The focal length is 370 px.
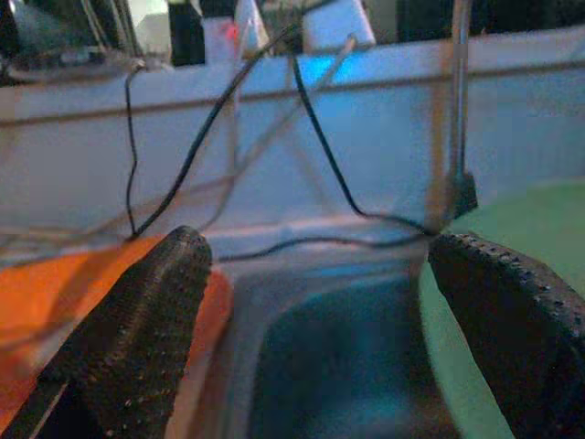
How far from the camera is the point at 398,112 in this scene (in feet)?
1.404

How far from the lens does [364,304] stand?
40.3 centimetres

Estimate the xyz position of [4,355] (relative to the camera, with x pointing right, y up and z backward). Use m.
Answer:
(-0.202, -0.090, -0.256)

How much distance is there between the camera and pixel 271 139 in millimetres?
434

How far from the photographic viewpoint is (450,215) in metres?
0.436

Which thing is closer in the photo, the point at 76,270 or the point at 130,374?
the point at 130,374

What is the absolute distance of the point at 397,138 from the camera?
1.445 feet

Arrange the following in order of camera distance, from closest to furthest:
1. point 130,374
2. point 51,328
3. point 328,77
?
point 130,374
point 51,328
point 328,77

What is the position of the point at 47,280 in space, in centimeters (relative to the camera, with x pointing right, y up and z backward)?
(-23.6, -5.3, -34.9)

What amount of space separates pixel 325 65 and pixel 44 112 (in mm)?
322

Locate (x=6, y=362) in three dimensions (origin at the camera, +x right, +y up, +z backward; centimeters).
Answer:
(-19.9, -9.5, -25.4)

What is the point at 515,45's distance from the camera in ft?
1.326

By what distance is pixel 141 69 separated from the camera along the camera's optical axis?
0.411m

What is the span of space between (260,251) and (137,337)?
41.2 centimetres

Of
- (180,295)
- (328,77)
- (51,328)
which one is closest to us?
(180,295)

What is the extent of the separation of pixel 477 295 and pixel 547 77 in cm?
47.0

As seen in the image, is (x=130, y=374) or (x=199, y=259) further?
(x=199, y=259)

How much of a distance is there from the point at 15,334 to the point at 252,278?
0.217 m

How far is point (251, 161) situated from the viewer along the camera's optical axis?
1.455 feet

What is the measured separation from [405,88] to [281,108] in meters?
0.143

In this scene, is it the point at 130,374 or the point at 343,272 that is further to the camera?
the point at 343,272

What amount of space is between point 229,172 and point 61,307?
22.3 centimetres

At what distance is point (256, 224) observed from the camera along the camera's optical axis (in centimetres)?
47.6
